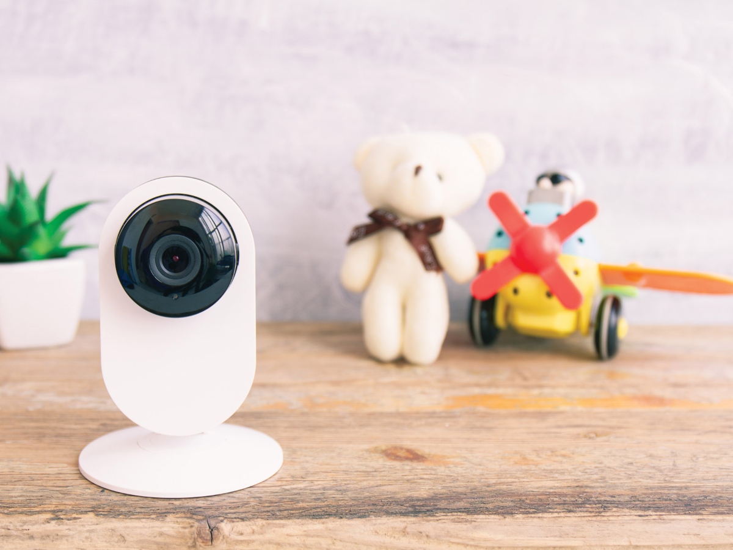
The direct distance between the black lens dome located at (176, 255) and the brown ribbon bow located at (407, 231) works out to 18.7 cm.
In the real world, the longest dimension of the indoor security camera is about 11.3 cm.
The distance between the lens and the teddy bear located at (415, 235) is 46.7 cm.
